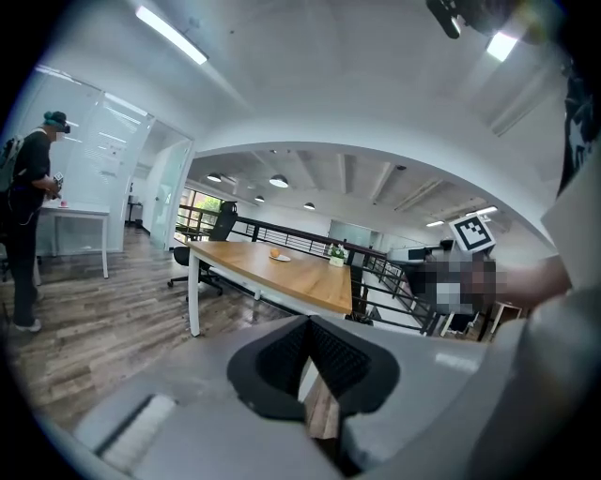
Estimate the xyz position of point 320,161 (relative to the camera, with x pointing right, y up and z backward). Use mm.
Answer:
(547, 2556, -4038)

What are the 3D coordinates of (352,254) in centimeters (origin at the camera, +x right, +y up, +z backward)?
(51.9, -11.9, -143.5)

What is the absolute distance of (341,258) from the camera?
1.148 m

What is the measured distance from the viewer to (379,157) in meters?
1.394

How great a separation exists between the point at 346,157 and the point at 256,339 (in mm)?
4428

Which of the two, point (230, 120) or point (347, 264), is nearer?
point (347, 264)

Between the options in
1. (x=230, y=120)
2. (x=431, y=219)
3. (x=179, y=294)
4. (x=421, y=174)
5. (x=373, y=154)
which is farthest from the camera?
(x=431, y=219)

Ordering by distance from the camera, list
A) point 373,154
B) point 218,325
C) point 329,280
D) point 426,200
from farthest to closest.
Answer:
point 426,200 > point 373,154 > point 218,325 > point 329,280

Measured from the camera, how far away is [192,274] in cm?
75.4

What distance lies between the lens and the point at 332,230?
602.0 cm

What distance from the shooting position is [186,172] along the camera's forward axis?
219.5 centimetres

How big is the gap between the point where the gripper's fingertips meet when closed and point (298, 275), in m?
0.611

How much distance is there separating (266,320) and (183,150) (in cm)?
346.1

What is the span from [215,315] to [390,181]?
511.9 centimetres

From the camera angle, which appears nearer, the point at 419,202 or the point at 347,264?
the point at 347,264

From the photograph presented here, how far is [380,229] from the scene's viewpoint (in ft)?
17.233

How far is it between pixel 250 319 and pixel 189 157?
3.165 meters

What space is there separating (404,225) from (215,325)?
641.8cm

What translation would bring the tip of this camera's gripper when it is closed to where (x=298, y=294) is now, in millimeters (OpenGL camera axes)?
(-27, -144, -409)

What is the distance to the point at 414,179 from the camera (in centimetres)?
313.7

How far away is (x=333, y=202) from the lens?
575.7cm

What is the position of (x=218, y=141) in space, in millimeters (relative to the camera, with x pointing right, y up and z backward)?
(-1586, 1920, -2070)

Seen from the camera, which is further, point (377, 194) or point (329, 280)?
point (377, 194)

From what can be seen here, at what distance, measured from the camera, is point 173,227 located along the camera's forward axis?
2.268 metres

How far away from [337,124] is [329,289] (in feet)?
6.251

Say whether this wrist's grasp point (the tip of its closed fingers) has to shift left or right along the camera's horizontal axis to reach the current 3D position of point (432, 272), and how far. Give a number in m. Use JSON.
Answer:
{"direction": "right", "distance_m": 0.218}

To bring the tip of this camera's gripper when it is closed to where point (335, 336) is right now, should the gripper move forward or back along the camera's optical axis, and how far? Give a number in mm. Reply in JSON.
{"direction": "back", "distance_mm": 36}
